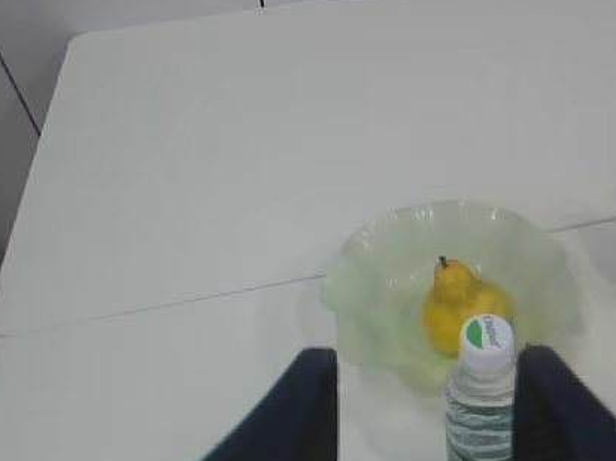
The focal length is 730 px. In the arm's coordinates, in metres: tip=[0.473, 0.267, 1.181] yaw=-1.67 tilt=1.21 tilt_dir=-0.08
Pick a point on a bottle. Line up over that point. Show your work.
Bottle: pixel (481, 384)
Going straight down, the gripper lands: below the picture
Error right in the picture ≈ 0.027 m
Error up in the picture ≈ 0.188 m
Picture right, in the arm's axes = (cos(yaw), sin(yaw)) = (cos(-1.67), sin(-1.67)) = (-0.099, -0.995)
Picture up, in the arm's axes = (-sin(yaw), cos(yaw)) = (0.995, -0.099)
Move = error right * picture right + error up * picture up = 0.027 * (-0.099, -0.995) + 0.188 * (0.995, -0.099) = (0.184, -0.045) m
Target = tip + move = (0.473, 0.267) + (0.184, -0.045) = (0.657, 0.222) m
Length of the move = sqrt(0.184^2 + (-0.045)^2) = 0.189 m
Lined up before the move (within 0.02 m)? 0.189 >= 0.02, so no
